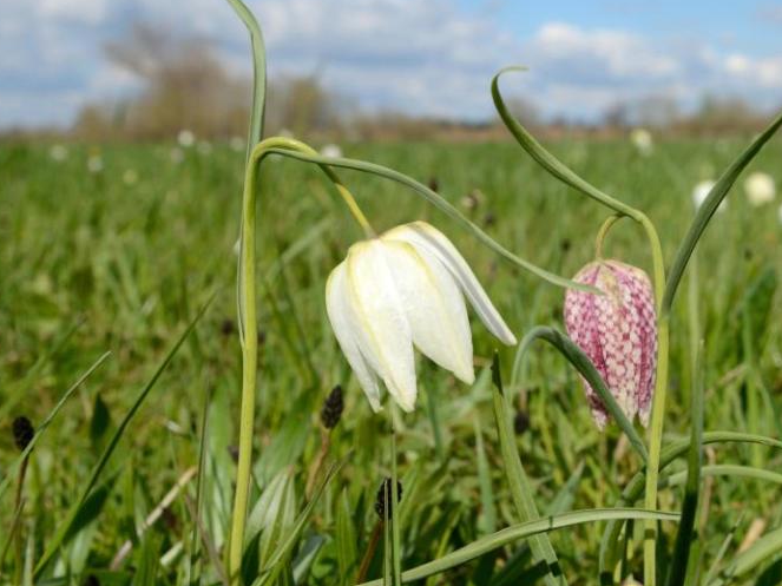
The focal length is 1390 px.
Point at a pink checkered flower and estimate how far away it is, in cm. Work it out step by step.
Position in the image: (616, 335)
Opposite edges: (604, 259), (630, 417)
Span in the image = sqrt((630 - 604)^2 + (417 - 259)^2) = 160 px
Real span: about 3.6 cm
Depth = focal length * real span / span in the image = 1390 * 3.6 / 160 = 31.3 cm
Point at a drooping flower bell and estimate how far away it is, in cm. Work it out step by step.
Position in the image: (406, 309)
Opposite edges: (399, 403), (415, 222)
Span in the image = sqrt((415 - 399)^2 + (403 - 222)^2) = 182 px
Real span: about 3.7 cm
Depth = focal length * real span / span in the image = 1390 * 3.7 / 182 = 28.3 cm
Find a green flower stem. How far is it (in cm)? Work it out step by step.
Position in the image: (251, 335)
Opposite edges: (230, 579), (283, 137)
Span in the image = sqrt((283 - 230)^2 + (579 - 137)^2) = 445 px
Real span: about 9.1 cm
Depth = focal length * real span / span in the image = 1390 * 9.1 / 445 = 28.4 cm
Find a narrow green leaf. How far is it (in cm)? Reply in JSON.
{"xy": [477, 551], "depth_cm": 28.1}
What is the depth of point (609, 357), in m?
0.316
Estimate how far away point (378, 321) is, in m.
0.284
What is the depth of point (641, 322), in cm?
31.4
